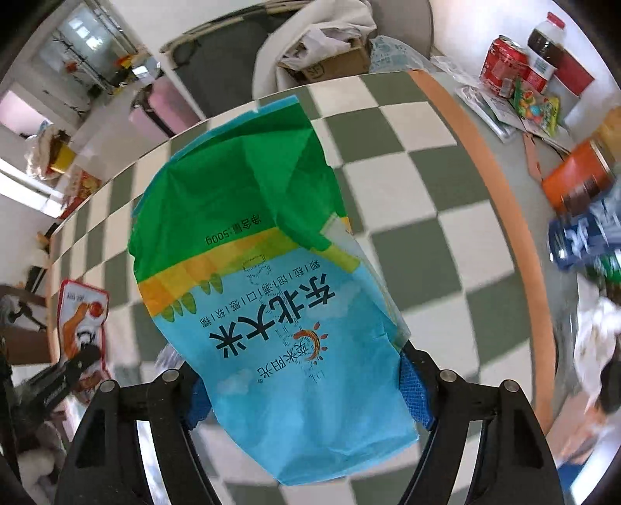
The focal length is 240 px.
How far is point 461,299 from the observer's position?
0.181m

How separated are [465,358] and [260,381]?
0.184 metres

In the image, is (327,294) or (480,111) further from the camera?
(480,111)

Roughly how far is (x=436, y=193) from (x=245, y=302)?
0.679 feet

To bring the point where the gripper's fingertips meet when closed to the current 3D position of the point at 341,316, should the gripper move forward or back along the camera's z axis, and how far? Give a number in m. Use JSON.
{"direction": "back", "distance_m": 0.038}

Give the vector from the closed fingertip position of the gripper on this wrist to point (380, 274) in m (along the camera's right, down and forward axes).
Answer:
(0.059, -0.027, 0.069)

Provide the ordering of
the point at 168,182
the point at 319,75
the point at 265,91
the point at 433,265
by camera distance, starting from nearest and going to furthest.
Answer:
the point at 168,182 → the point at 433,265 → the point at 319,75 → the point at 265,91

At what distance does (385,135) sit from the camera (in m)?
0.225

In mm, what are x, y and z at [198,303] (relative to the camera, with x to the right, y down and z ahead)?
(-40, 15, 80)

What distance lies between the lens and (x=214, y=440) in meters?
0.187

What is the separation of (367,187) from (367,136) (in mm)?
66

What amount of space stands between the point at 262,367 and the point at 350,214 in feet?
0.535

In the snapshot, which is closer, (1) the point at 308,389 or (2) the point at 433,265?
(1) the point at 308,389

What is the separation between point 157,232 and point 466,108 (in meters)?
0.353

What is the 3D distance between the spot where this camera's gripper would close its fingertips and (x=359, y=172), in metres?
0.162

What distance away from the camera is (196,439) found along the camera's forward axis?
7.44 inches

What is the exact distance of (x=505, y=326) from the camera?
167 mm

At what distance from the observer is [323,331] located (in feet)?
0.298

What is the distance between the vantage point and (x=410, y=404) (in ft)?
0.257

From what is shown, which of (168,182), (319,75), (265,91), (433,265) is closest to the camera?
(168,182)

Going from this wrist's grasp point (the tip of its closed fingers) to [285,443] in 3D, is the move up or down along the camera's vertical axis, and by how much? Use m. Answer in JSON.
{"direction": "down", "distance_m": 0.041}

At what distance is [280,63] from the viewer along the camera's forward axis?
0.529m

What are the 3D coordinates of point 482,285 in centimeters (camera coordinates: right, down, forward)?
(16.0, 2.1, 18.0)

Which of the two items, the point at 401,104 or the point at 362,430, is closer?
the point at 362,430

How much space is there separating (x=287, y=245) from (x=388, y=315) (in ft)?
0.162

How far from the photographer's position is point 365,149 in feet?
0.739

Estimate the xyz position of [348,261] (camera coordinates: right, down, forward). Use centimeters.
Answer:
(1.4, 0.0, 8.8)
